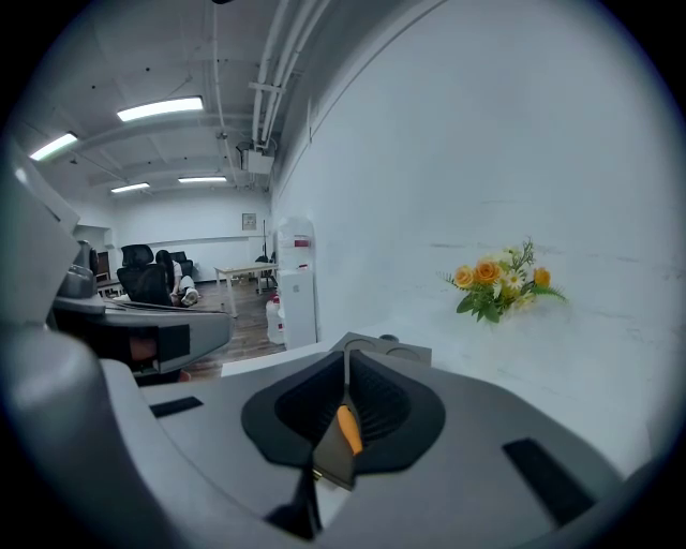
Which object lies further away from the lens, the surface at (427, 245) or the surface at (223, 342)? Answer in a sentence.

Comparing the surface at (427, 245) with the surface at (223, 342), the object at greater depth is the surface at (427, 245).

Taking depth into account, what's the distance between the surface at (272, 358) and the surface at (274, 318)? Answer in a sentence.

The straight-line distance between the surface at (272, 358) and the surface at (274, 318) is 1404mm.

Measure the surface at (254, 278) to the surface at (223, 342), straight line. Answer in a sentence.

The direct distance between the surface at (254, 278) and the surface at (223, 342) works out to 5122mm.

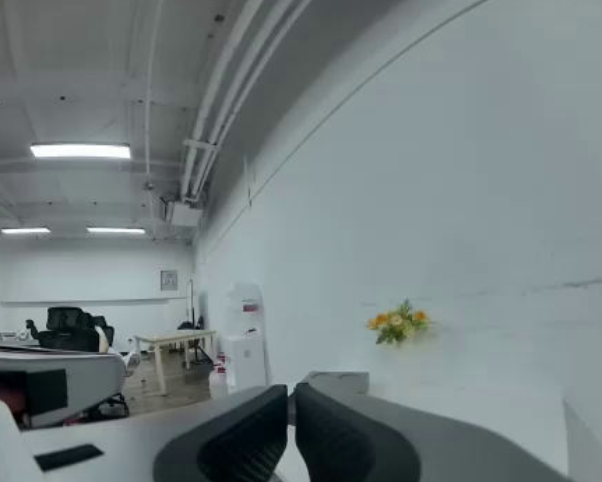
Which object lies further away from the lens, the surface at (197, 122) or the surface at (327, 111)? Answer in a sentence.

Comparing the surface at (197, 122) with the surface at (327, 111), the object at greater depth is the surface at (197, 122).

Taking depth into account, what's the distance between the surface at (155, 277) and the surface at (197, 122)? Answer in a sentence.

The straight-line distance between the surface at (155, 277) and the surface at (197, 122) is 4187mm.

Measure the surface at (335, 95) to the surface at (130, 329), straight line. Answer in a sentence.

The direct distance between the surface at (335, 95) and the surface at (130, 329) works out to 5605mm.

